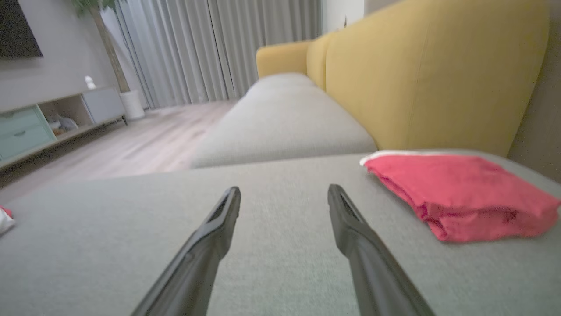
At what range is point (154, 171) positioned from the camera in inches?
54.45

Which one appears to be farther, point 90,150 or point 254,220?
point 90,150

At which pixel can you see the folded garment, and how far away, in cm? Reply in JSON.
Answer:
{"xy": [460, 193], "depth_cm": 22.9}

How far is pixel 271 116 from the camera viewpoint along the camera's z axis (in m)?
0.778

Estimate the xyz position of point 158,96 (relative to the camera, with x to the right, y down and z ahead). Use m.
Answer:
(-2.021, -1.312, 3.539)

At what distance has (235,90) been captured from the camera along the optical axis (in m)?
3.521

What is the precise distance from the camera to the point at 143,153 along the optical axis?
5.665 feet

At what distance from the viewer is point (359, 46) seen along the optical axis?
77.4cm

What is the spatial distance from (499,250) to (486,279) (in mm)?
45

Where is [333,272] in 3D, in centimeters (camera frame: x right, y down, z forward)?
(4.9, 9.1, 20.1)

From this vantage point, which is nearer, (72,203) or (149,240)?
(149,240)

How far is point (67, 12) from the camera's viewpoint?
228.4cm

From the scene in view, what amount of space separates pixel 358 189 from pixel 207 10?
12.364 feet

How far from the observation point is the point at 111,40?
2917 mm

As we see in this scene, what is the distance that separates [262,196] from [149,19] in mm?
4034

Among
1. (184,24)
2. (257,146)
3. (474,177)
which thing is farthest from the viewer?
(184,24)

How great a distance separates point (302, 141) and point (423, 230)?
41.7 cm

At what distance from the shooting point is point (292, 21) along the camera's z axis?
3085 millimetres
